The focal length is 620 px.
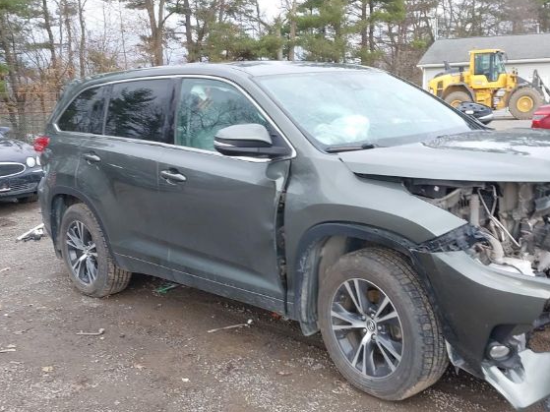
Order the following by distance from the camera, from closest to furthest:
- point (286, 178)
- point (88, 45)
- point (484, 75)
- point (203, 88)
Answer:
point (286, 178) → point (203, 88) → point (484, 75) → point (88, 45)

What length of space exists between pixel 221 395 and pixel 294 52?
29166 millimetres

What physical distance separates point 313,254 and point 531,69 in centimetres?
3273

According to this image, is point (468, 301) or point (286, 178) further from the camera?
point (286, 178)

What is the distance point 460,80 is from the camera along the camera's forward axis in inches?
951

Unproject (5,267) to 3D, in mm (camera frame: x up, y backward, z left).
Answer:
(-632, -6466, 2702)

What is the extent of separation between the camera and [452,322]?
9.23ft

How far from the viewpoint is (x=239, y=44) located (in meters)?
28.6

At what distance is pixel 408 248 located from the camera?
2.88 meters

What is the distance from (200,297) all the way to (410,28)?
40.0 m

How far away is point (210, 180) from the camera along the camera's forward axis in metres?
3.88

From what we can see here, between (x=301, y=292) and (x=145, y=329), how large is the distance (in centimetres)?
156

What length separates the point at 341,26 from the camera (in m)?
30.0

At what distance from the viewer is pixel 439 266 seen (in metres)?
2.77

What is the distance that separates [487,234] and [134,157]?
2.57 m

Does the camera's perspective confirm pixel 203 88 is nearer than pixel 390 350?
No

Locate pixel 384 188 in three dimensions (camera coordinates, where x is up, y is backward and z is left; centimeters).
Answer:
(9, -306, -55)

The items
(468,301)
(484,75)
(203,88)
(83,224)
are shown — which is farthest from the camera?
(484,75)

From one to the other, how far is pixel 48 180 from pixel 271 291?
269cm

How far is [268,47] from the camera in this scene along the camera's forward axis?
2857 centimetres

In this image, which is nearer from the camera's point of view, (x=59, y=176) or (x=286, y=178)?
(x=286, y=178)

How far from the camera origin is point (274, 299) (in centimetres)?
362

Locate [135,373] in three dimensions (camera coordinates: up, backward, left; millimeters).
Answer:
(-1028, -3833, 853)
